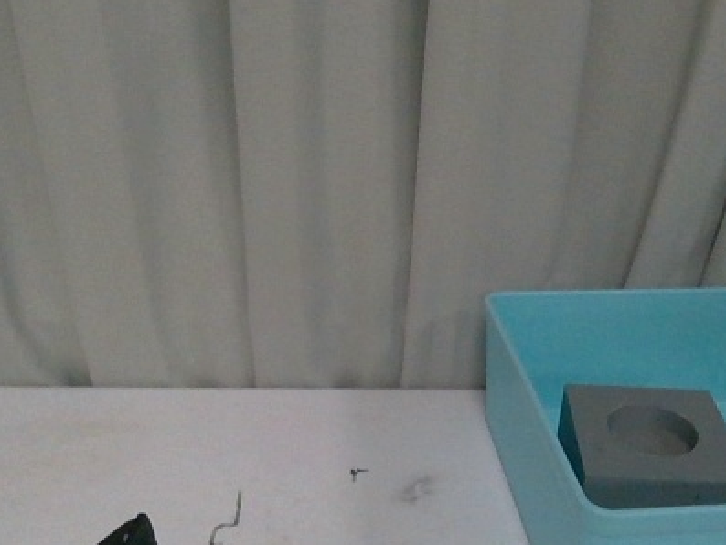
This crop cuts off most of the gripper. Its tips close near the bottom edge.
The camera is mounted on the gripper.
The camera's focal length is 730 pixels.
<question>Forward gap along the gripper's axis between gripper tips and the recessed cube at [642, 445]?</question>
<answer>about 264 millimetres</answer>
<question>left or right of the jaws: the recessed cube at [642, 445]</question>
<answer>right</answer>
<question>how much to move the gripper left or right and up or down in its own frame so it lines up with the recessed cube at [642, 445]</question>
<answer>right by 147 millimetres, down by 176 millimetres</answer>
